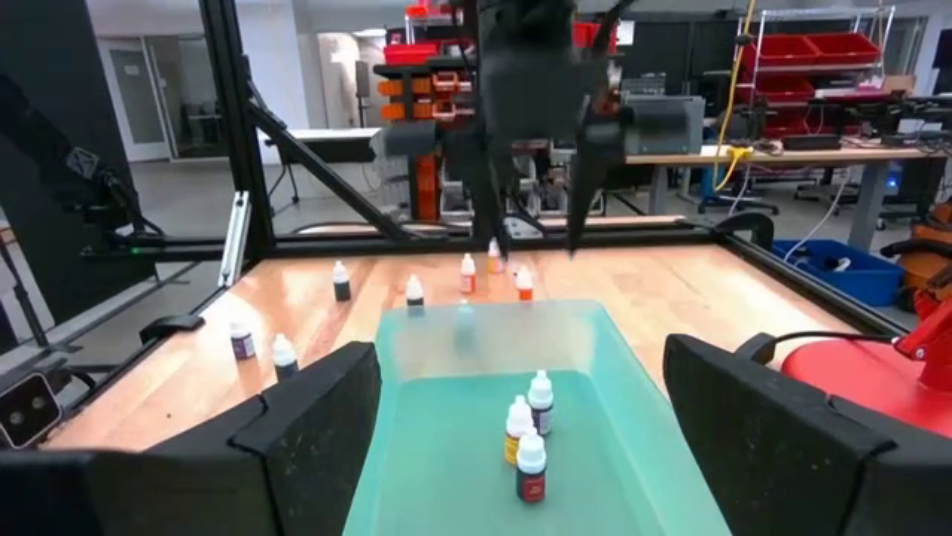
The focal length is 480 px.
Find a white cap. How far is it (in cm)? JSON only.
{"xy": [283, 350], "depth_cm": 40.3}
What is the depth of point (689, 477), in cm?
27.2
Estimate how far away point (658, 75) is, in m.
3.499
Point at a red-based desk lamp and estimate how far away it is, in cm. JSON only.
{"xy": [890, 377], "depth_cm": 35.0}
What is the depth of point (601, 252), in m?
0.721
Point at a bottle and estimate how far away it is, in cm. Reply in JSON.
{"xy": [530, 456], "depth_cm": 28.5}
